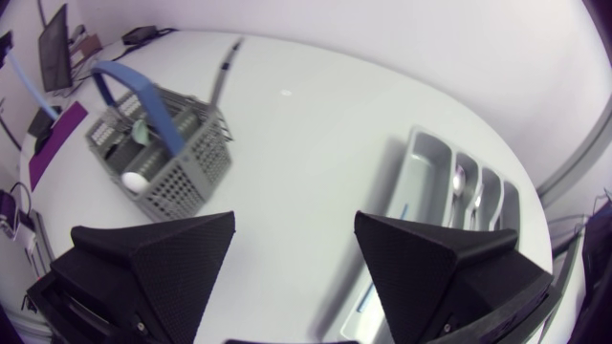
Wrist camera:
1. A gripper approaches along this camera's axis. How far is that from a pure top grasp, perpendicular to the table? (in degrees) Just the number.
33
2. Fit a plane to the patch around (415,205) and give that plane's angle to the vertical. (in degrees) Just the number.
90
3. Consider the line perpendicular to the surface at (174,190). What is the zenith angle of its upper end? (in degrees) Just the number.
87
